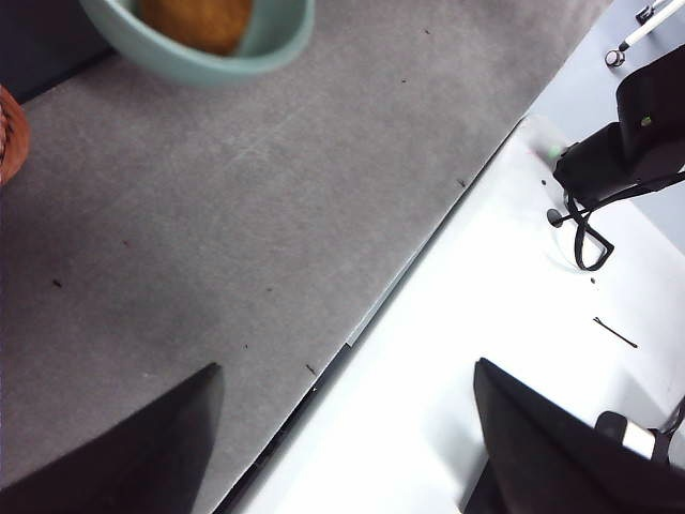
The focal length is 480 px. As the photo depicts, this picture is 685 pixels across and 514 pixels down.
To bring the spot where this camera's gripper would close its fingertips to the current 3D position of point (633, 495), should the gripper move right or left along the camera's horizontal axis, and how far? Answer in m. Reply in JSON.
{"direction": "right", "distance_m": 0.038}

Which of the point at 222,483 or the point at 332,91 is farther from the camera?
the point at 332,91

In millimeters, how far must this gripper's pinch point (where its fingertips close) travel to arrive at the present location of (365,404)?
222

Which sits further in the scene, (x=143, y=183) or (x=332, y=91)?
(x=332, y=91)

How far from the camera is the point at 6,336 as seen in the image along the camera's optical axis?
25.5 cm

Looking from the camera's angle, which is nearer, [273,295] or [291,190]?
[273,295]

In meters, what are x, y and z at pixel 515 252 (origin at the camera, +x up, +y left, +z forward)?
(0.005, -0.148, 0.437)

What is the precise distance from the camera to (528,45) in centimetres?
54.2

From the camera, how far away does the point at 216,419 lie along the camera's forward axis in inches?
4.62

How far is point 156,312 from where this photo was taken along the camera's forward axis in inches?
11.47

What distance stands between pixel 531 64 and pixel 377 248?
1.029ft

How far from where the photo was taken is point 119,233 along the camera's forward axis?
295 mm

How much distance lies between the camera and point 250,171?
1.137ft

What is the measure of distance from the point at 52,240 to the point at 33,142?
0.203 feet

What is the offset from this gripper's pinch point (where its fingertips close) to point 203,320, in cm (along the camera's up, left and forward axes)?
(-1.0, 9.2, 17.8)

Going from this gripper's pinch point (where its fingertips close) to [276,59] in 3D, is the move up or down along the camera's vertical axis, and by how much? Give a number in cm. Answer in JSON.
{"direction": "up", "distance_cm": 15.0}

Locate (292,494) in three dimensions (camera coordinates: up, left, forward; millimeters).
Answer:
(-143, 35, 294)

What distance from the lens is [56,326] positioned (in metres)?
0.267

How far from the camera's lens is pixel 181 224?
313 mm

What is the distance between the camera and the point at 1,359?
0.824 ft

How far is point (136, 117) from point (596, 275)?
42.3cm

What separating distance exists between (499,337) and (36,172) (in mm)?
346

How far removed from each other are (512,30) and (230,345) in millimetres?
459

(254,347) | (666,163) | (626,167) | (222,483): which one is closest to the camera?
(222,483)

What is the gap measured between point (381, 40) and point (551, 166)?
0.691 feet

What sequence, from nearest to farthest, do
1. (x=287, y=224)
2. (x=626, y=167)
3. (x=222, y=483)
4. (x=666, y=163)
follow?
1. (x=222, y=483)
2. (x=287, y=224)
3. (x=666, y=163)
4. (x=626, y=167)

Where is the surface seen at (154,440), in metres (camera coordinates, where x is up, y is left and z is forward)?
(-0.032, 0.035, 0.086)
